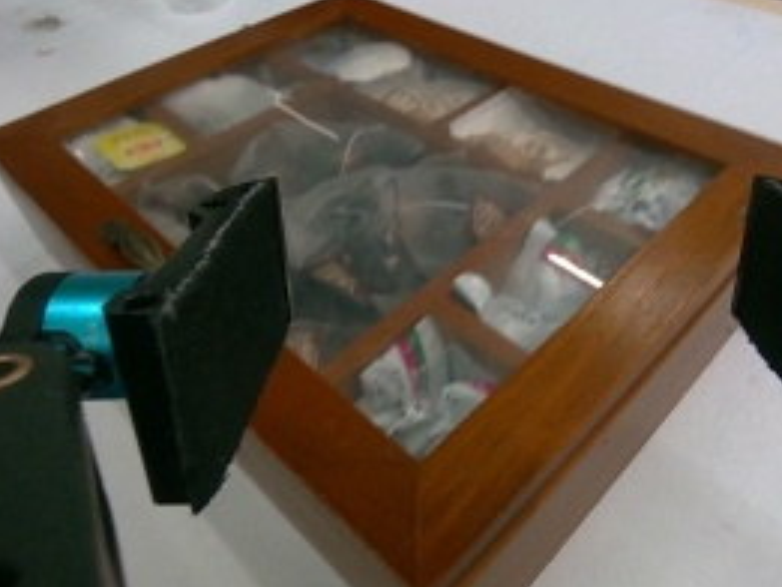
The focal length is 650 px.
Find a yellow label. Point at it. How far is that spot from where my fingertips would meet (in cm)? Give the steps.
Where the fingertips would meet: at (512, 291), depth ≈ 11.2 cm
Yellow label: at (139, 145), depth ≈ 26.5 cm
Forward = object depth - fingertip depth = 26.5 - 11.2 = 15.3 cm
Right of the fingertips ≈ -14.0 cm
Down from the fingertips ≈ -5.1 cm
Distance = √(forward² + right² + down²) = √(15.3² + (-14.0)² + (-5.1)²) = 21.4 cm
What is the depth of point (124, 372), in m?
0.071
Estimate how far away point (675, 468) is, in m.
0.212
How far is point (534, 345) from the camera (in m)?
0.186
